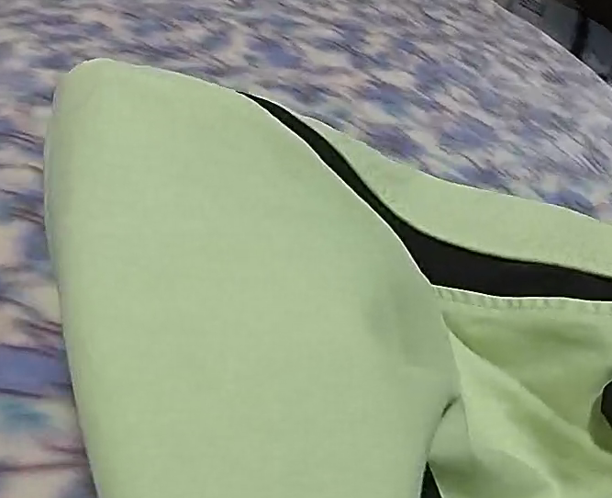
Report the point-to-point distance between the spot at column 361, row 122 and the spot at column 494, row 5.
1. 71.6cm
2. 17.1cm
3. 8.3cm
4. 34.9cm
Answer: 1
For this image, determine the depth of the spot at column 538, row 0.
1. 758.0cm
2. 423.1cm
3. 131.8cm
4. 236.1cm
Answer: 3
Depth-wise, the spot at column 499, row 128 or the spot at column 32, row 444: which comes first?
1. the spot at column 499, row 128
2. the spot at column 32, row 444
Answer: 2
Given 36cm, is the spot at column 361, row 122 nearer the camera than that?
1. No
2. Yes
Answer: 1
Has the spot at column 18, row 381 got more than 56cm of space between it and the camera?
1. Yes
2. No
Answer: 2
